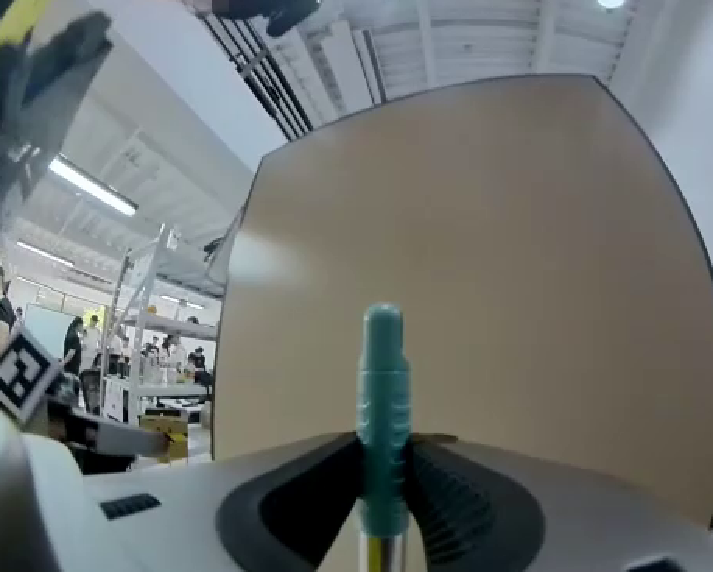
Input: What's the depth of the point at <290, 261> in this frame?
A. 81.1 cm
B. 25.3 cm
C. 145.2 cm
D. 45.3 cm
Output: D.
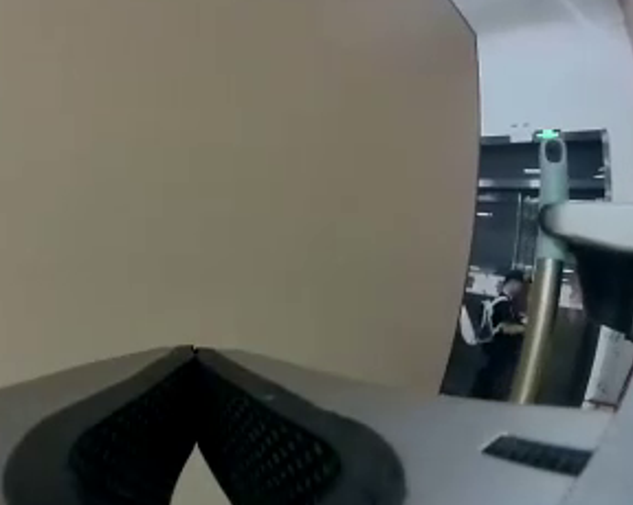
Input: What's the depth of the point at <58, 198> in this frame?
A. 28.4 cm
B. 19.9 cm
C. 14.0 cm
Output: B.
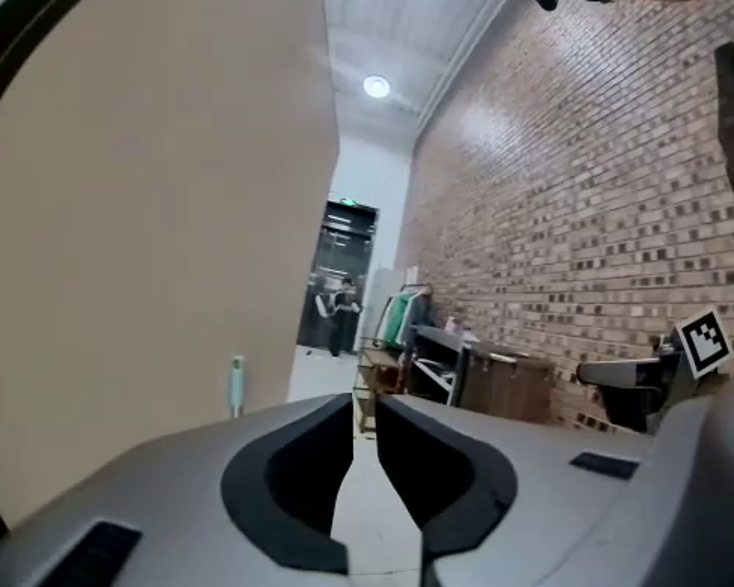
Input: What's the depth of the point at <507, 151> in this frame?
A. 176.9 cm
B. 108.1 cm
Output: A.
